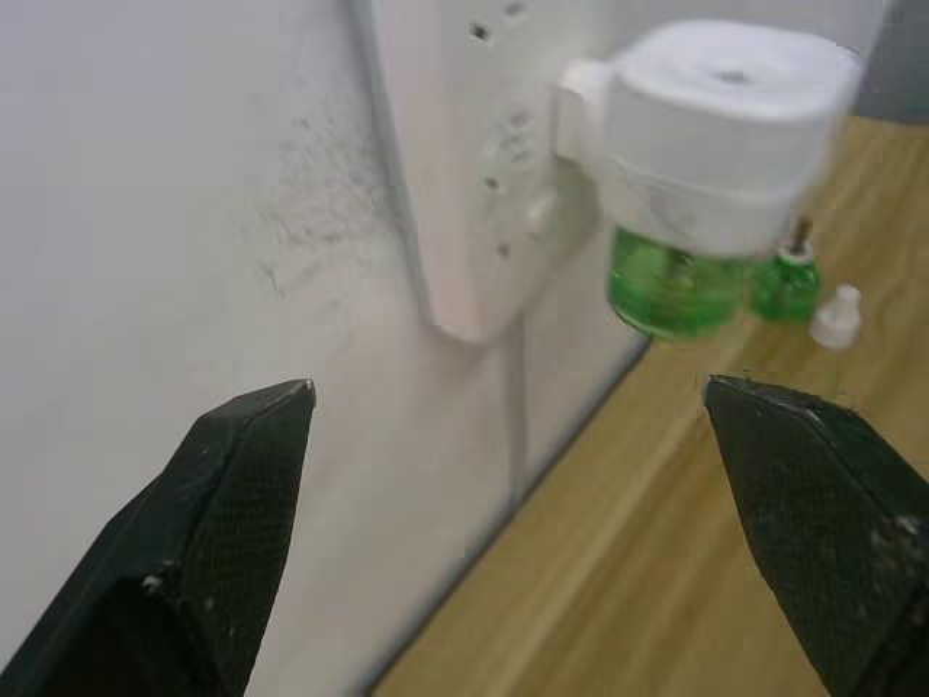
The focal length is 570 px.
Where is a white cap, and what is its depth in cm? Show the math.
Pixel: (835, 315)
Edges: (824, 346), (854, 287)
Size in the image = sqrt((854 - 824)**2 + (346 - 287)**2) = 66 px
True size ~ 4.7 cm
Depth = focal length * true size / size in the image = 570 * 4.7 / 66 = 40.6 cm
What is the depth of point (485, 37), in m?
0.143
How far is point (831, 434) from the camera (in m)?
0.071
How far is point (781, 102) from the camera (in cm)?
13.1
